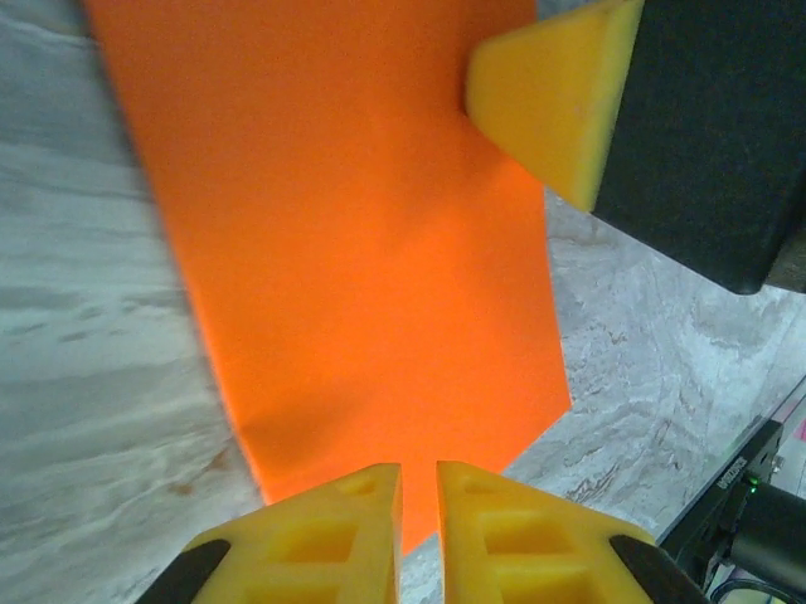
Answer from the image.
Question: fingertips—the bright orange paper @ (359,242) distance, in centimeters?
Answer: 4.9 cm

